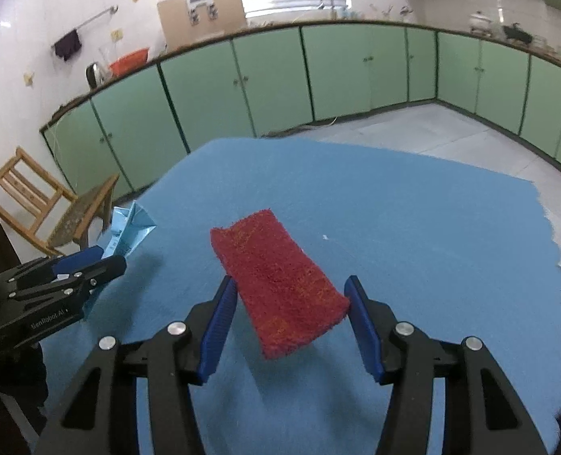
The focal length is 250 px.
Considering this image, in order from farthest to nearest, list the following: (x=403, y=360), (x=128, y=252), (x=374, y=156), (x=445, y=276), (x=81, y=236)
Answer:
(x=81, y=236)
(x=374, y=156)
(x=128, y=252)
(x=445, y=276)
(x=403, y=360)

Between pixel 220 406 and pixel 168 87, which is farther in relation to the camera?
pixel 168 87

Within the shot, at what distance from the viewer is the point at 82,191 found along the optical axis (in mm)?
1225

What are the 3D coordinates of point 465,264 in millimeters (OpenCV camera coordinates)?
(157, 33, 166)

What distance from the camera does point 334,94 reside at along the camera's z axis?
148.1 centimetres

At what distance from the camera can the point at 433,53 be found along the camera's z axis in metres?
1.43

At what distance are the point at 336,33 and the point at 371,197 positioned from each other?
1.54m

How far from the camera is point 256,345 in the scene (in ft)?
0.54

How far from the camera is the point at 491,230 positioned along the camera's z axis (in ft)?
0.58

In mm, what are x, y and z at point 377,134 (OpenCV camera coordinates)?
(622, -603, 1425)

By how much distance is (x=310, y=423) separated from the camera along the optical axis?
0.12m

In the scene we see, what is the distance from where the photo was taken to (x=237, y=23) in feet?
3.77

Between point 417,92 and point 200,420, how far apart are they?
7.701 ft

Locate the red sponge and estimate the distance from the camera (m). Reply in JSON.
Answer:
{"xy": [279, 280], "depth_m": 0.122}

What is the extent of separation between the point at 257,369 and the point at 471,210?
9.93 inches

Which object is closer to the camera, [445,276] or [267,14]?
[445,276]

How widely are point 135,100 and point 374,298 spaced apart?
4.854ft

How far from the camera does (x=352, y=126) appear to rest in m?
1.56
